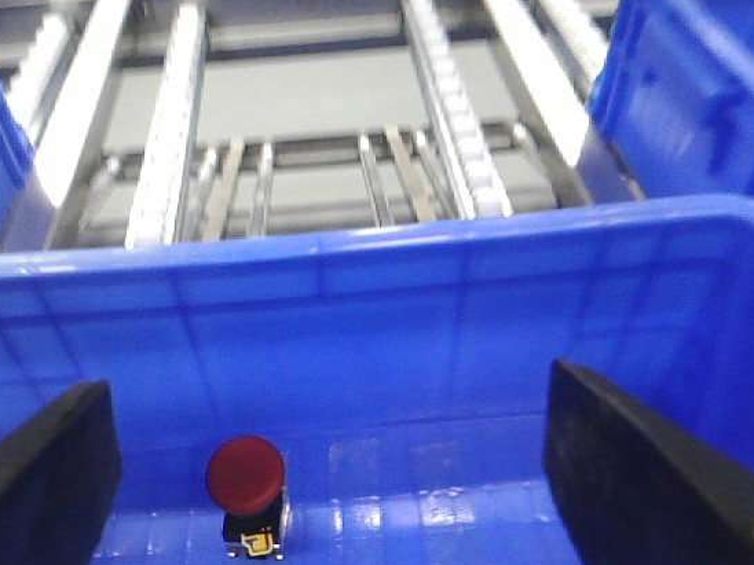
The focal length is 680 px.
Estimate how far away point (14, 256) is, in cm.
32.4
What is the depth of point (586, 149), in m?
0.609
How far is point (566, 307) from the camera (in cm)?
35.3
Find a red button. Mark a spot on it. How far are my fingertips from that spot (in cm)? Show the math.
Where the fingertips would meet: at (333, 422), depth ≈ 11.7 cm
Red button: at (245, 469), depth ≈ 33.3 cm
Ahead = object depth - fingertip depth = 33.3 - 11.7 = 21.6 cm
Right of the fingertips ≈ -3.8 cm
Down from the fingertips ≈ 8.2 cm
Distance = √(ahead² + right² + down²) = √(21.6² + (-3.8)² + 8.2²) = 23.4 cm
